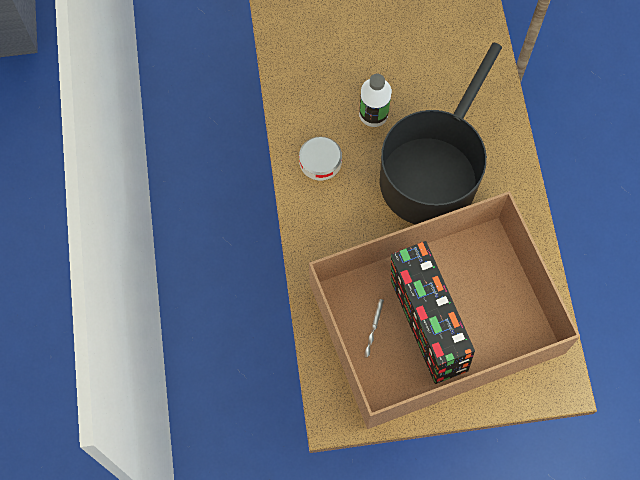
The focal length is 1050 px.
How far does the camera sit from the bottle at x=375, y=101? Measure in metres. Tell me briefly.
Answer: Approximately 2.05 m.
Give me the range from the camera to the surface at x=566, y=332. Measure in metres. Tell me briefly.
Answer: Approximately 1.91 m.
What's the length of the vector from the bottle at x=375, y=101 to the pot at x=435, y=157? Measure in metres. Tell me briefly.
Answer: approx 0.17 m
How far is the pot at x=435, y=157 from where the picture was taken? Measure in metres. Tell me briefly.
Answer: The depth is 2.11 m.
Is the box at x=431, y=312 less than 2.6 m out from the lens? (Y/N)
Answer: Y
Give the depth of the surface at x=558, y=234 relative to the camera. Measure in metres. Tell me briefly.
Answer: 2.74 m from the camera.
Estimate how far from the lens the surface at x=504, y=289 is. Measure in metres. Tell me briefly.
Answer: Close to 2.02 m.
